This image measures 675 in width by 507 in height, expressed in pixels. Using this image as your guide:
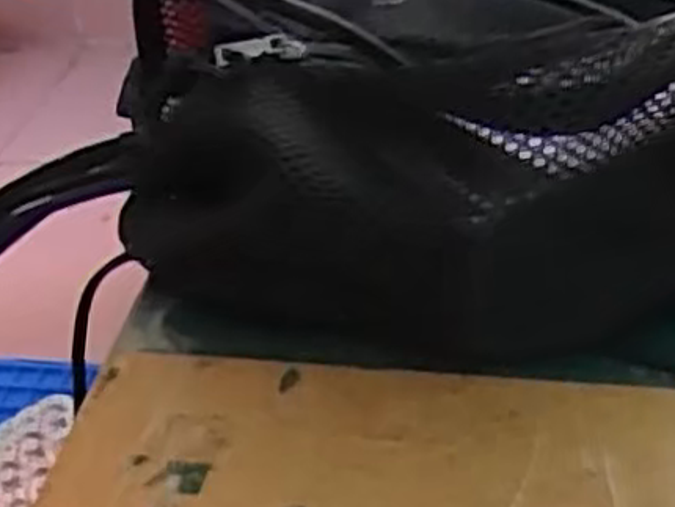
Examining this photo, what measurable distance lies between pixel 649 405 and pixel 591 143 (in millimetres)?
72

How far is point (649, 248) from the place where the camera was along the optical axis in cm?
29.5

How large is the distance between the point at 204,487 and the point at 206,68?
131 millimetres

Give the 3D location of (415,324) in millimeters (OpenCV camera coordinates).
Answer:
(22, 20, 302)

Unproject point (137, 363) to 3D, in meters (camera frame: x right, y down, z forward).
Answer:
(-0.057, 0.031, 0.316)

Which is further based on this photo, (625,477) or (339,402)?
(339,402)

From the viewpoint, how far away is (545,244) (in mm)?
281

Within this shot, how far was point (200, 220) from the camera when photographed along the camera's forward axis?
33.0cm

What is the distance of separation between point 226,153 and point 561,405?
0.12 meters

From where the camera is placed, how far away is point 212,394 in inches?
12.02

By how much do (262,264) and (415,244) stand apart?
0.05 meters

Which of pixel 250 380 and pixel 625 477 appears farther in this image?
pixel 250 380

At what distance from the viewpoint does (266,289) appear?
322mm

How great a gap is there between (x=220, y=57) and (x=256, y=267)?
68 mm

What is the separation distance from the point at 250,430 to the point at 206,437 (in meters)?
0.01

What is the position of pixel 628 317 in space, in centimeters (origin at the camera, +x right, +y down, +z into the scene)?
(8.1, 1.8, 29.8)

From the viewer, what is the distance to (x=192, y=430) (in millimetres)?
296

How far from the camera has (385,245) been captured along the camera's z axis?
0.962 ft

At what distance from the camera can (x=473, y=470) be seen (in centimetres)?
27.3

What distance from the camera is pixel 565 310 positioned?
0.954ft
